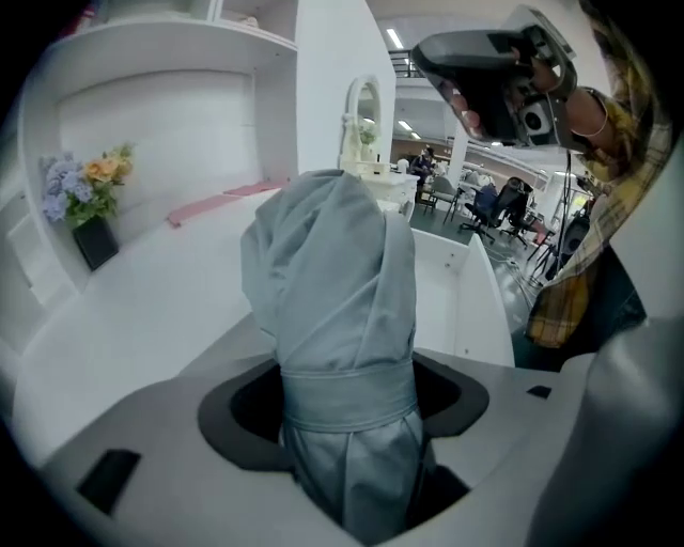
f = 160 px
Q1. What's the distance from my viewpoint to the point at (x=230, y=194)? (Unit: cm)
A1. approximately 45.4 centimetres

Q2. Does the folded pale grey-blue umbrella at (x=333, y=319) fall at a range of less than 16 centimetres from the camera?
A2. yes

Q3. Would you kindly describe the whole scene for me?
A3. A wide-angle view shows a folded grey-blue fabric item held upright in front of white shelving, with a vase of purple and orange flowers on the left. On the right, a person's arm holds a dark handheld device. Behind it is a large indoor room with office chairs, people and a white vanity with a mirror.

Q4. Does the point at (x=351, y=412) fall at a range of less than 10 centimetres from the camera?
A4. yes

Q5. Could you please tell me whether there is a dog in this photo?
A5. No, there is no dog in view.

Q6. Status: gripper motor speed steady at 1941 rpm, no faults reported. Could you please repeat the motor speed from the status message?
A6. 1941 rpm

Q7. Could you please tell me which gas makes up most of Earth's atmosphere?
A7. Nitrogen makes up most of Earth's atmosphere.

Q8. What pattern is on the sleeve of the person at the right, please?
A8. A plaid check pattern.

